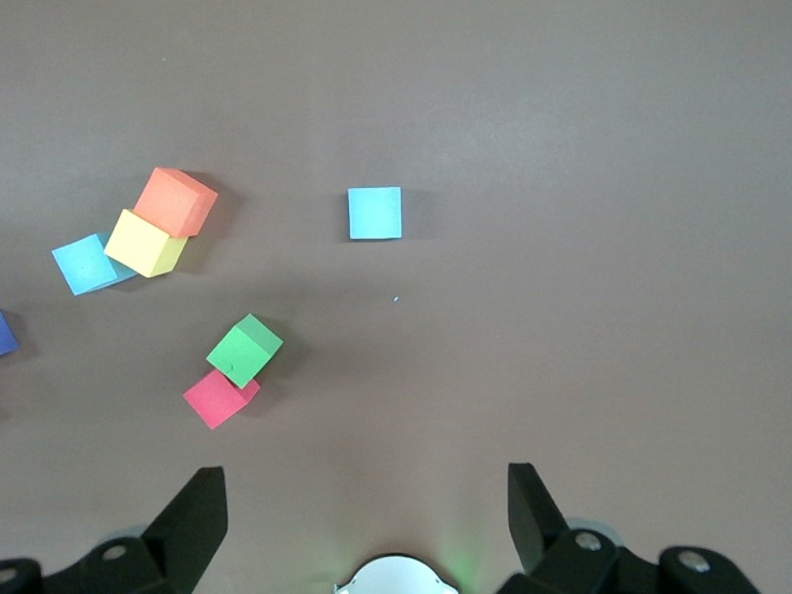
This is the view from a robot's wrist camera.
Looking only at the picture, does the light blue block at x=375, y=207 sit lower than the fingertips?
no
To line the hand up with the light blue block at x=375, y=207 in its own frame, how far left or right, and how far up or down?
0.012 metres to the left; 0.119 metres up
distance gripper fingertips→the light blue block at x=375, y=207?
0.427 metres
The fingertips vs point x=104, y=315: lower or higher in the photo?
lower
